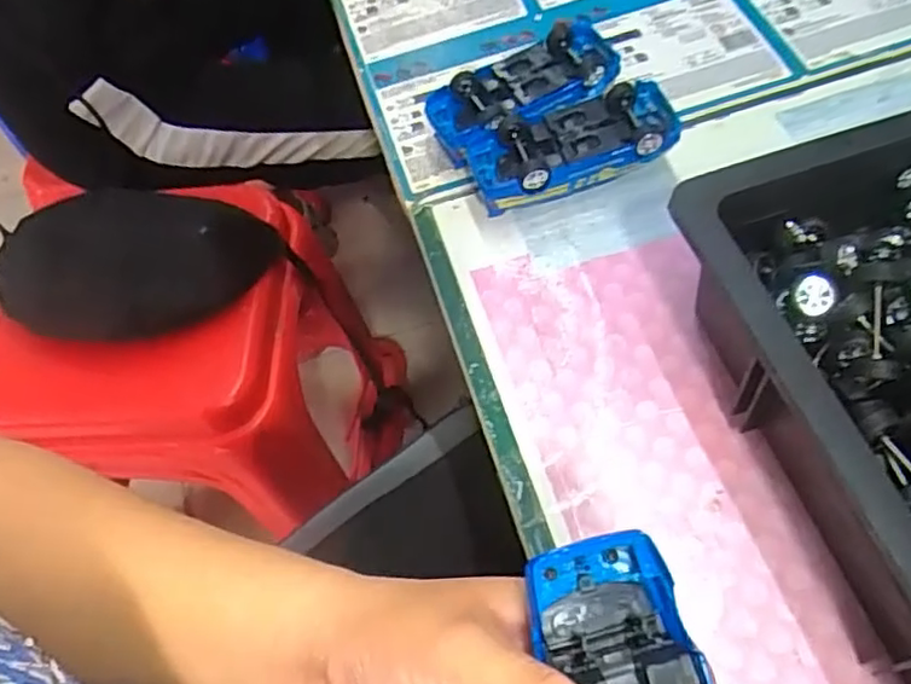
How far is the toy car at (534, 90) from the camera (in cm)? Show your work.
Endpoints: (435, 135), (609, 43)
Physical span ≈ 13.9 cm
Span in pixels = √((609 − 435)² + (135 − 43)²) = 197 px
Focal length ≈ 740 px
Depth = focal length × physical span / span in pixels = 740 × 13.9 / 197 = 52.2 cm
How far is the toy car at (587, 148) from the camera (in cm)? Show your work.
Endpoints: (471, 178), (675, 112)
Physical span ≈ 14.2 cm
Span in pixels = √((675 − 471)² + (178 − 112)²) = 214 px
Depth = focal length × physical span / span in pixels = 740 × 14.2 / 214 = 49.1 cm
